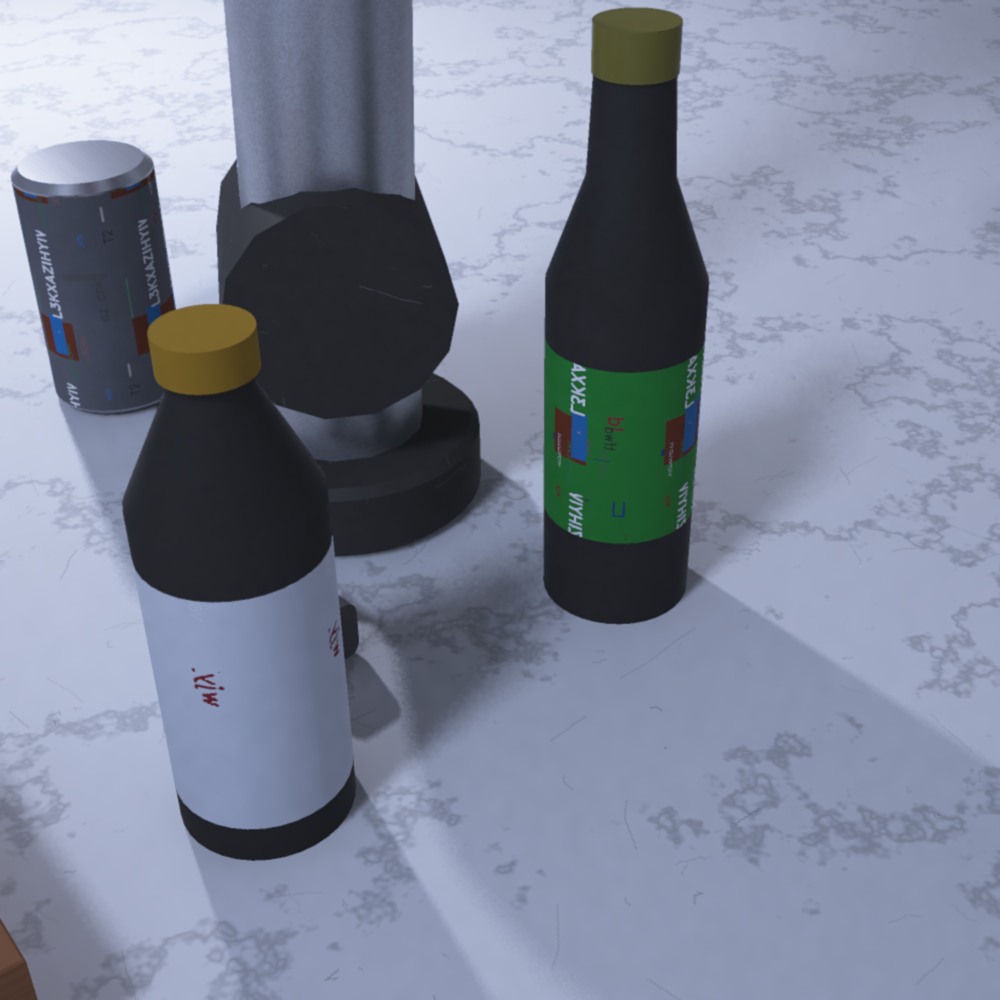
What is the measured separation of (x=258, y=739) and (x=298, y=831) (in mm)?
45

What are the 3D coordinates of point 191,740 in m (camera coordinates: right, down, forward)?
(-0.097, 0.076, 0.450)

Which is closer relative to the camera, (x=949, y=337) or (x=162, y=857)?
(x=162, y=857)

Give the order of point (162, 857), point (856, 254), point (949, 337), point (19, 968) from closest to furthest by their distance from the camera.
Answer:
point (19, 968) → point (162, 857) → point (949, 337) → point (856, 254)

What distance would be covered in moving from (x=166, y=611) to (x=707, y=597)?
24.9 centimetres

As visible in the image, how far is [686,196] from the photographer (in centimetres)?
95.0

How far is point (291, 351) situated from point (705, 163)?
1.708 feet

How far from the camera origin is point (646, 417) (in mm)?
522

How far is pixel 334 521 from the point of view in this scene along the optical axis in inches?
23.67

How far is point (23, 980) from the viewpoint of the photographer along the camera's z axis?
0.388m

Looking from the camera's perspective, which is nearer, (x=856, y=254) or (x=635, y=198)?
(x=635, y=198)

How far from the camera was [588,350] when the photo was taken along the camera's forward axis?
51.1 cm

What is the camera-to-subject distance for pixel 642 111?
1.555ft

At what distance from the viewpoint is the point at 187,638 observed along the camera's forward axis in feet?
1.390

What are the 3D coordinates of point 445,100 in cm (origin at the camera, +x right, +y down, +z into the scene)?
(-4.3, -31.3, 112.0)

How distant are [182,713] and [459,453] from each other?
0.214 m

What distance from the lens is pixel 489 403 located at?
0.724m

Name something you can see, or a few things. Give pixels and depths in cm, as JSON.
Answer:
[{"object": "can", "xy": [96, 269], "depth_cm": 67.1}]
